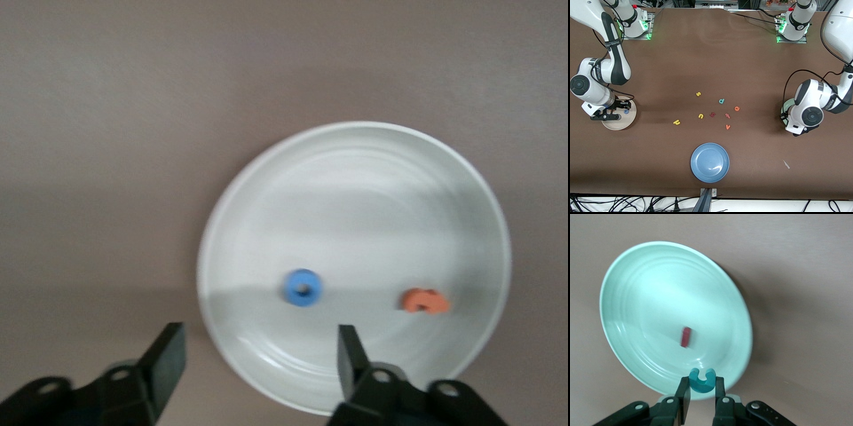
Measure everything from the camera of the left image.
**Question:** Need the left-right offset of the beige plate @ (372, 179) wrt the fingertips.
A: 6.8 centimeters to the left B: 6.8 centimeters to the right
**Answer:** B: 6.8 centimeters to the right

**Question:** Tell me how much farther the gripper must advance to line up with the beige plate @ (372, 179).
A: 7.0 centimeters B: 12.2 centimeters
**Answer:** A: 7.0 centimeters

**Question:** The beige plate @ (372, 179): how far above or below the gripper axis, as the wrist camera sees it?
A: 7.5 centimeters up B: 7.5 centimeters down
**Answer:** A: 7.5 centimeters up

